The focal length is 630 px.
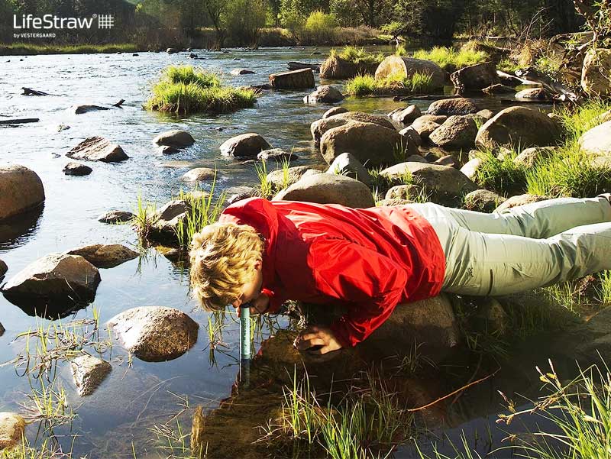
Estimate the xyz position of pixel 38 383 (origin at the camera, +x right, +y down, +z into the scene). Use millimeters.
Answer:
(-1442, 833, 3396)

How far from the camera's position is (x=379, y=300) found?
316cm

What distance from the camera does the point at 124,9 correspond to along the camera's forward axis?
53.4 m

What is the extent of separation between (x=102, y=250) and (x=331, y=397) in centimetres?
274

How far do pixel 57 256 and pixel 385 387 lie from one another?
2.68m

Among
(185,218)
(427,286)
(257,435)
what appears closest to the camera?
(257,435)

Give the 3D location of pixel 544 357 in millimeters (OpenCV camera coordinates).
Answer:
(1322, 707, 3484)

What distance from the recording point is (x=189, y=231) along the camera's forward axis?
518cm

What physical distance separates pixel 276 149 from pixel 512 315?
5.67m

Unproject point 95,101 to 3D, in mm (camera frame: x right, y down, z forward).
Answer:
(-4886, -2972, 14656)

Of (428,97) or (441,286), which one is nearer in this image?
(441,286)

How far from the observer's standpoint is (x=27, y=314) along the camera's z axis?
4301mm

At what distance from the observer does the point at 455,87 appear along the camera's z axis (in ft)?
51.1

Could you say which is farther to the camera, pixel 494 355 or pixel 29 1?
pixel 29 1

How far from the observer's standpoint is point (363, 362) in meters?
3.57

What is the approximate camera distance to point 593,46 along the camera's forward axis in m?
8.47

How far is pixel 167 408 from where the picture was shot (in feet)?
10.4

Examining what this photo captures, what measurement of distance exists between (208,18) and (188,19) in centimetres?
169

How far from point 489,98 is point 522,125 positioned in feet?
21.2

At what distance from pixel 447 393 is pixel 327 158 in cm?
513

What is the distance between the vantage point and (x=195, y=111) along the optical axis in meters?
13.1

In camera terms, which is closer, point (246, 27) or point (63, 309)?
point (63, 309)

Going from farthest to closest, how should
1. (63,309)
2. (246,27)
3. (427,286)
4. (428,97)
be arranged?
(246,27) > (428,97) > (63,309) > (427,286)
